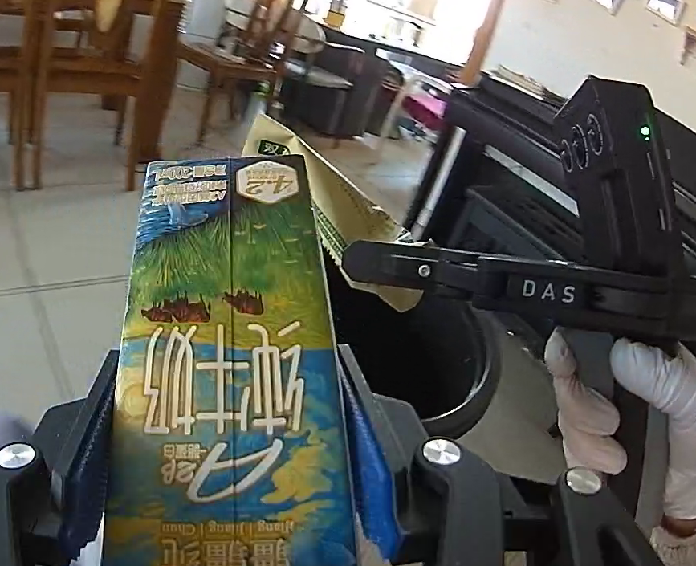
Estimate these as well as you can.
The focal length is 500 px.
Question: What's the depth of the surface at (246, 559) in this frame? [centimetres]
Answer: 8.3 centimeters.

Question: What is the distance between the camera and the surface at (143, 52)? [centimetres]
Answer: 163.5 centimeters.

Question: How far is the surface at (108, 407) from me, looking through this camera? [centimetres]
Answer: 9.3 centimeters.

Question: Does the camera see the surface at (421, 228) from a shorter distance than the surface at (344, 407)? Write 1 for yes and 0 for no.
Answer: 0

Question: If I'm looking through this camera, how far away is the surface at (470, 185)? [centimetres]
Answer: 185.5 centimeters.

